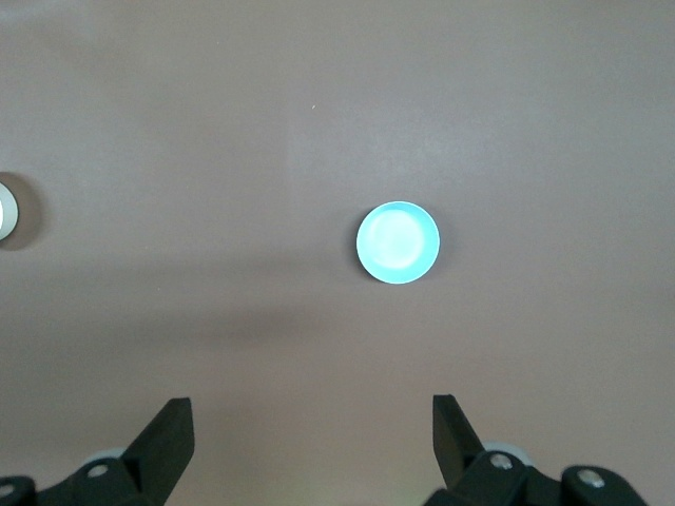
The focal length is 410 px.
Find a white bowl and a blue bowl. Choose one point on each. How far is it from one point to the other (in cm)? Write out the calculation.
White bowl: pixel (8, 211), depth ≈ 60.2 cm
Blue bowl: pixel (398, 242), depth ≈ 62.7 cm
Difference in the image plane ≈ 58.4 cm
Depth difference = 62.7 - 60.2 = 2.5 cm
Total distance = √(difference in the image plane² + depth difference²) = √(58.4² + 2.5²) = 58.5 cm
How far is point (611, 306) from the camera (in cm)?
64.8
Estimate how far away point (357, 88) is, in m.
0.601
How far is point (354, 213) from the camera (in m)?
0.633
